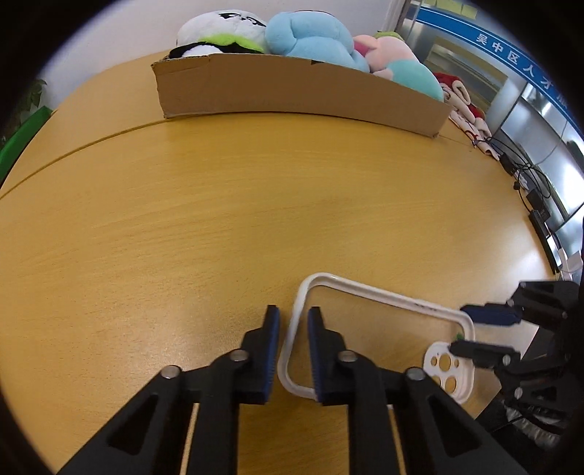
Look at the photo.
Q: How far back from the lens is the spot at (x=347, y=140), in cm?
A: Depth: 22.9 cm.
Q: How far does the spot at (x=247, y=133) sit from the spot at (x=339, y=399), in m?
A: Straight line: 0.233 m.
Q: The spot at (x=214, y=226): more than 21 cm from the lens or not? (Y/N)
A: N
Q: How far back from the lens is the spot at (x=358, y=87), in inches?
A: I'd estimate 8.3 in.
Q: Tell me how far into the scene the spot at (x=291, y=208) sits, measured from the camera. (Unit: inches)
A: Its depth is about 6.6 in.
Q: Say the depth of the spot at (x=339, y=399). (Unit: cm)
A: It's roughly 6.5 cm from the lens.
